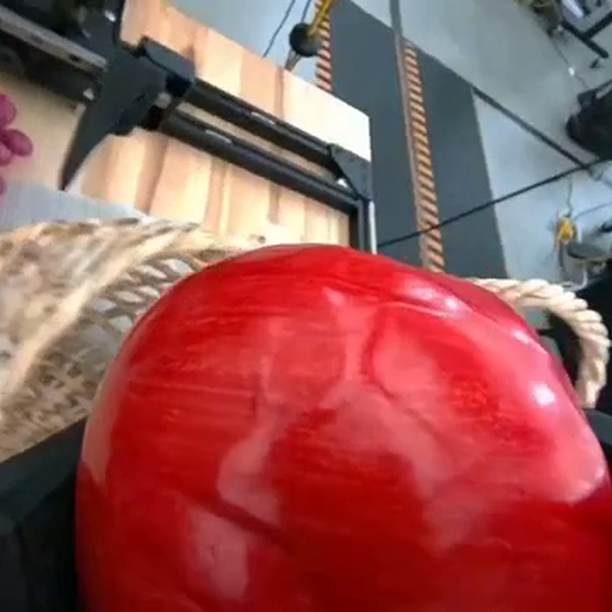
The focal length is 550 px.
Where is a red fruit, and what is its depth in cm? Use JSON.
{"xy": [342, 461], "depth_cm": 6.2}
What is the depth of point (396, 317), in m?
0.071
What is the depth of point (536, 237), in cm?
264.7
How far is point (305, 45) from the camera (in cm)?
101.8
